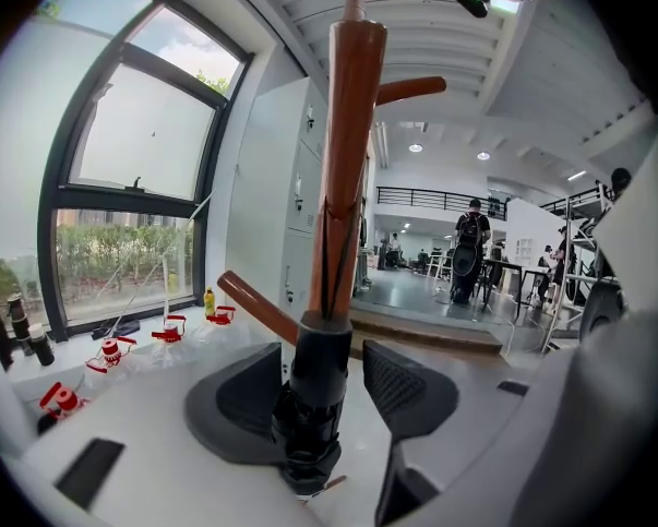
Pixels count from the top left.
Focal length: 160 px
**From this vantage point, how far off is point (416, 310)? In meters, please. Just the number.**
1.784

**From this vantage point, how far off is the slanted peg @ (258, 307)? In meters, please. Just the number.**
0.119

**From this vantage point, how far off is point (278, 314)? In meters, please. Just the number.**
0.132

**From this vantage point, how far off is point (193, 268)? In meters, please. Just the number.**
0.961

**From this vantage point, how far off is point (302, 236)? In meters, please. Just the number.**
0.858

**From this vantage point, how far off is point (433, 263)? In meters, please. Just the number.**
5.552

